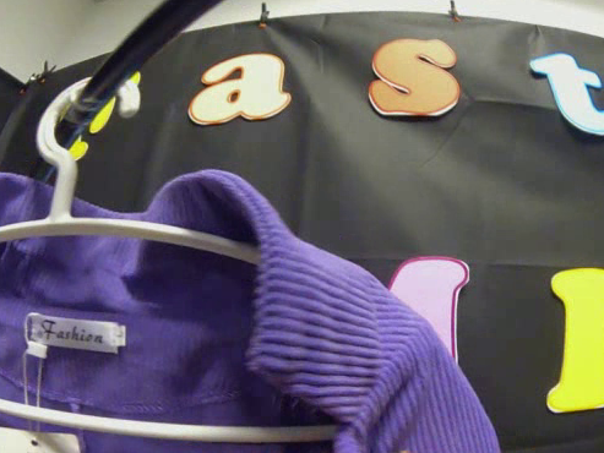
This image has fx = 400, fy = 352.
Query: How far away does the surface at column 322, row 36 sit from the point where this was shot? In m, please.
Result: 0.885 m
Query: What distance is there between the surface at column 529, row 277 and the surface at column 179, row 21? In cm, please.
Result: 65.2 cm
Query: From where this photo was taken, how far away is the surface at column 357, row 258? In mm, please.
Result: 646 mm
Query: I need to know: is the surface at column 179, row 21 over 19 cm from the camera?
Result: Nope
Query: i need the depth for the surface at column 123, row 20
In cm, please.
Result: 133.2 cm
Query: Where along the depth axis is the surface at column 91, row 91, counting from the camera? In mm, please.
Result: 161 mm
